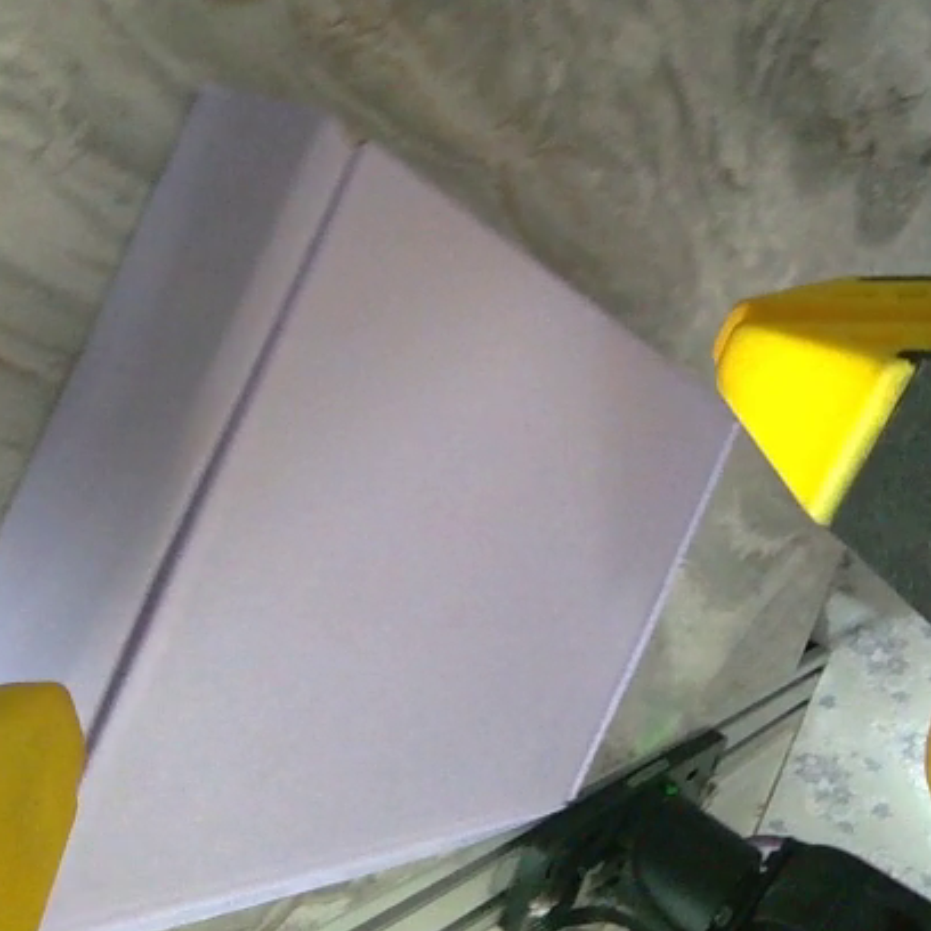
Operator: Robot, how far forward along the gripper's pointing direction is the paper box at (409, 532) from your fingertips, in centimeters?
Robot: approx. 8.0 centimeters
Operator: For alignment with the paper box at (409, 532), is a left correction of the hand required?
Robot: yep
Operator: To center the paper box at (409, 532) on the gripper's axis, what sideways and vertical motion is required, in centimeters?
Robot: left: 1.8 centimeters; down: 3.0 centimeters
